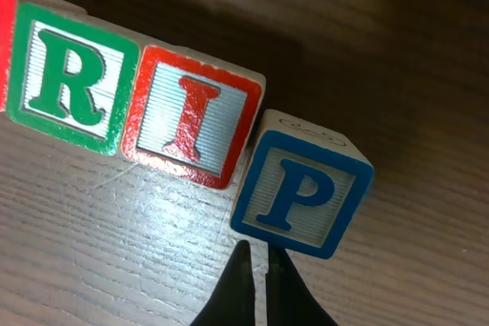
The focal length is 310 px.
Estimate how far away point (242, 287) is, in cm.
6.7
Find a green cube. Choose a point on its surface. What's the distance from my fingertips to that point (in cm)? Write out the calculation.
Where the fingertips would meet: pixel (248, 266), depth ≈ 9.5 cm
Green cube: pixel (73, 60), depth ≈ 7.4 cm
Ahead = object depth - fingertip depth = 7.4 - 9.5 = -2.1 cm
Right of the fingertips ≈ -4.2 cm
Down from the fingertips ≈ -5.7 cm
Distance = √(ahead² + right² + down²) = √((-2.1)² + (-4.2)² + (-5.7)²) = 7.4 cm
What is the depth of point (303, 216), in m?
0.081
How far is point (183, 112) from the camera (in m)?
0.075
